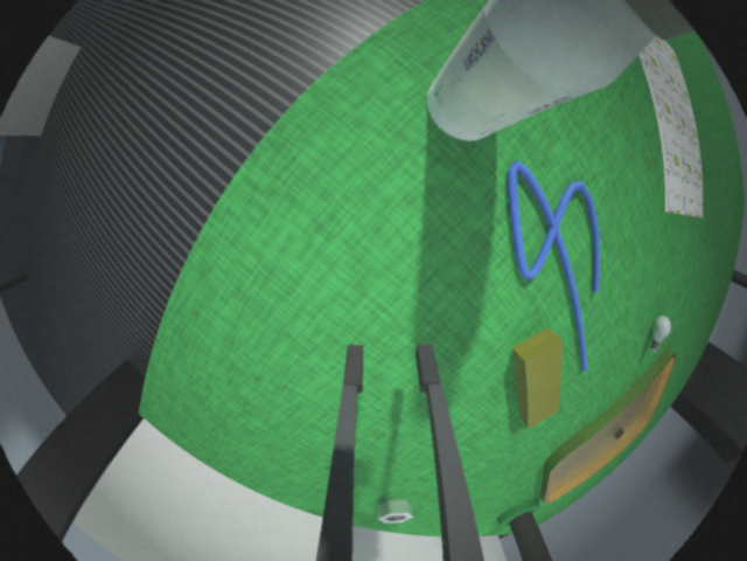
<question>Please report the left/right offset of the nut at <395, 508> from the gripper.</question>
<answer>right 18 millimetres</answer>
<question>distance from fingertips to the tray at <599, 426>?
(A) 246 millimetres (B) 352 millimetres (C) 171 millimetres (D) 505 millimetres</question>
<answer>B</answer>
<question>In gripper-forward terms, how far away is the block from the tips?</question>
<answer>7 millimetres</answer>
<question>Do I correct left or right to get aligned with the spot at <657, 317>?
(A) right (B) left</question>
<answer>A</answer>
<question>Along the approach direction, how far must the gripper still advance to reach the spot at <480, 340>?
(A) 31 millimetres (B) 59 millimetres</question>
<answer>A</answer>
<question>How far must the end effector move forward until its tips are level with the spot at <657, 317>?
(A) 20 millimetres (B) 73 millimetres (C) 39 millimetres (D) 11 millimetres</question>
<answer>C</answer>
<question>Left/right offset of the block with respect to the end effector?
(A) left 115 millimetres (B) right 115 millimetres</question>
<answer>B</answer>
